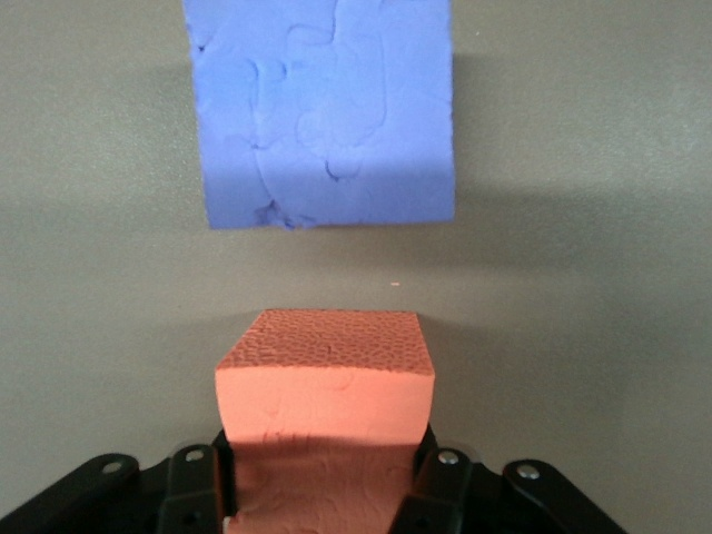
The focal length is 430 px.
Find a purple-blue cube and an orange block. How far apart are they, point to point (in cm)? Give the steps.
Purple-blue cube: pixel (327, 110), depth ≈ 10.1 cm
Orange block: pixel (322, 372), depth ≈ 11.5 cm
Difference across the image ≈ 6.4 cm
Depth difference = 11.5 - 10.1 = 1.4 cm
Distance = sqrt(difference across the image^2 + depth difference^2) = sqrt(6.4^2 + 1.4^2) = 6.6 cm
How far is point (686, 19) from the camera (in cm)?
14.8
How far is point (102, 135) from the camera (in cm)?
15.9
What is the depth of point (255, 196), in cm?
10.5
